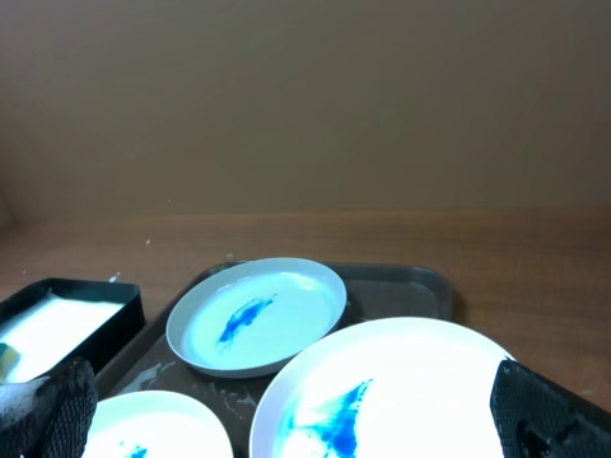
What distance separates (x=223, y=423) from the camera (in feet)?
1.036

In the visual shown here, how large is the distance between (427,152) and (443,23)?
0.159 m

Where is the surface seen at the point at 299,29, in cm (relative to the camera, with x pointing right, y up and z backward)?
(-0.8, 26.5, -54.7)

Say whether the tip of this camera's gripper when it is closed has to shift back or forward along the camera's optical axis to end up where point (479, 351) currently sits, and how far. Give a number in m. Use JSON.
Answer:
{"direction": "forward", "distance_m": 0.217}

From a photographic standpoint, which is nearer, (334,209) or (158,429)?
(158,429)

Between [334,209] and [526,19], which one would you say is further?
[334,209]

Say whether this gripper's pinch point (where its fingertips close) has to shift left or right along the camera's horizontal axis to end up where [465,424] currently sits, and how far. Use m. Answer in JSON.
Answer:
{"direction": "right", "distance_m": 0.108}

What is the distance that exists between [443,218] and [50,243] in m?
0.690

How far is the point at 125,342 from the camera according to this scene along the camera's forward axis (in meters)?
0.427

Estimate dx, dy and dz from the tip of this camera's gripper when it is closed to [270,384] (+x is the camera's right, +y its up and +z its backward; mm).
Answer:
(-26, -95, -248)

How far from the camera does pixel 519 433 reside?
8.5 cm

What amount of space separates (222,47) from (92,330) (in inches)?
16.46

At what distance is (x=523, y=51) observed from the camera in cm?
47.6

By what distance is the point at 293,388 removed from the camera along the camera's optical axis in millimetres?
319

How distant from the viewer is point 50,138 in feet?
2.610

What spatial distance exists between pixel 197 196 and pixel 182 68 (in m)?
0.220

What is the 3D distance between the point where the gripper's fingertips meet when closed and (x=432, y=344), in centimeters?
26.5

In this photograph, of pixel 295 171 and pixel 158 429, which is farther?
pixel 295 171

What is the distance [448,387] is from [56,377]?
0.938 feet

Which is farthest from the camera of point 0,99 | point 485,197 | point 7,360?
point 0,99

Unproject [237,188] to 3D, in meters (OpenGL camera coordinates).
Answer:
(-0.116, 0.068, -0.702)

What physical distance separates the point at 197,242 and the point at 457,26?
0.457m

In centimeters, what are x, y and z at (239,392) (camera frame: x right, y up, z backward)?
(-5.4, -13.5, -34.0)

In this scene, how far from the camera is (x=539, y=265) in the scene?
433 millimetres

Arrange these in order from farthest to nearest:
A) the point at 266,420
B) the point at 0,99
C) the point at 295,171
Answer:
the point at 0,99 > the point at 295,171 > the point at 266,420

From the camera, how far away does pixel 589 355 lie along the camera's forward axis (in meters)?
0.318

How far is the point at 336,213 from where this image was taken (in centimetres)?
64.5
